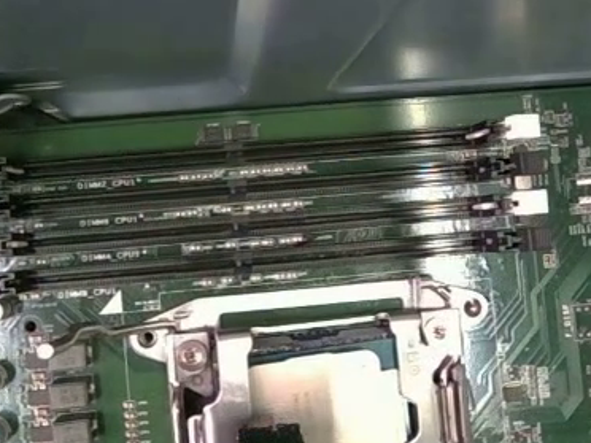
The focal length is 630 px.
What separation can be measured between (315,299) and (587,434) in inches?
3.57

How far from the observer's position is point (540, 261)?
194 millimetres

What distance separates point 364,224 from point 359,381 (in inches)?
1.72

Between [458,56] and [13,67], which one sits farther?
[458,56]

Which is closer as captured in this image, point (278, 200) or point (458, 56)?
point (458, 56)

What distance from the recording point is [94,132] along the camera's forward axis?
17.4 centimetres

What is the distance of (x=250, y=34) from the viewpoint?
0.415 ft

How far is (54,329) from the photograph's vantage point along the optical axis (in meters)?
0.171

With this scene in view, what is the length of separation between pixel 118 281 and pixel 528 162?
11.7cm

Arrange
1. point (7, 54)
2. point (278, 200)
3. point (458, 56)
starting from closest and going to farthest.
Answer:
point (7, 54), point (458, 56), point (278, 200)

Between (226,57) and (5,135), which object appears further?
(5,135)

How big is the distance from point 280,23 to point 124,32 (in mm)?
30

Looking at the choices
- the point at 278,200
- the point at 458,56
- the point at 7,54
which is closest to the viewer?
the point at 7,54

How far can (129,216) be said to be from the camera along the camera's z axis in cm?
17.4

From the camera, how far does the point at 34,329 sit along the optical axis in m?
0.170

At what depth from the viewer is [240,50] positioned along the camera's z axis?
13.7 cm

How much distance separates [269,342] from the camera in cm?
17.4

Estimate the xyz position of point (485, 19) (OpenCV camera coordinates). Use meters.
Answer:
(0.038, -0.041, 0.130)

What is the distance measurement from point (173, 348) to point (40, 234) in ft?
0.160

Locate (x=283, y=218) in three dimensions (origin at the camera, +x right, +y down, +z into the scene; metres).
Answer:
(-0.004, -0.001, 0.181)

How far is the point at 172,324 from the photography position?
0.172 meters

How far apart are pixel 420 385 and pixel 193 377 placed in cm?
6.3

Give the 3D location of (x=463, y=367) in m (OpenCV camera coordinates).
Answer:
(0.047, 0.041, 0.184)
